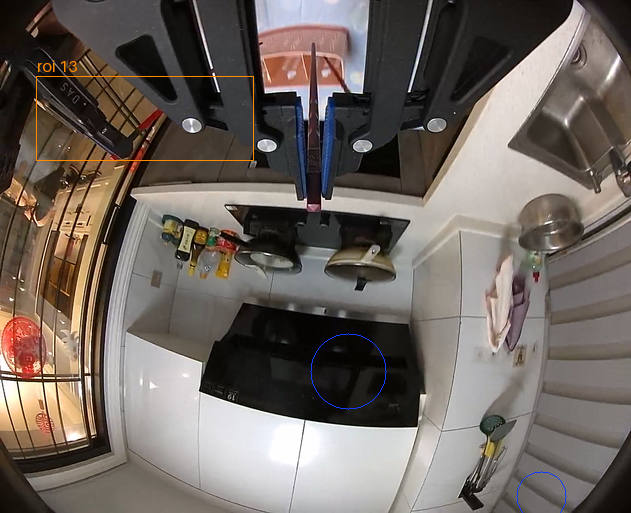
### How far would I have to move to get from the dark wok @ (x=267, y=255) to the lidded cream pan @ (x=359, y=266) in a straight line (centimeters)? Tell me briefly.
40.2 cm

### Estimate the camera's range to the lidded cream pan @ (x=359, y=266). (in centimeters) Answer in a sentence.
The camera is 96.8 cm from the lidded cream pan @ (x=359, y=266).

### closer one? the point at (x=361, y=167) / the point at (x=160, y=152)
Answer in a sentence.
The point at (x=361, y=167) is closest.

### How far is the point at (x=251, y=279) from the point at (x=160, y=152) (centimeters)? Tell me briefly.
Around 88.8 cm.

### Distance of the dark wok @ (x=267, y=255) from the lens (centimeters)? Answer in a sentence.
It's roughly 106.1 cm from the lens.

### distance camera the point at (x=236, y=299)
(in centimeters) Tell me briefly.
Estimated at 134.1 cm.

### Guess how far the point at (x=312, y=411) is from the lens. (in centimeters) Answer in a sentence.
The depth is 77.5 cm.

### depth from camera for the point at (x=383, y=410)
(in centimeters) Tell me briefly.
Maybe 76.3 cm.

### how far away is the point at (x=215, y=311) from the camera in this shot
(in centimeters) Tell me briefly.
Around 133.5 cm.

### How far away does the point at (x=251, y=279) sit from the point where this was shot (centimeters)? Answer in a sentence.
The camera is 136.4 cm from the point at (x=251, y=279).

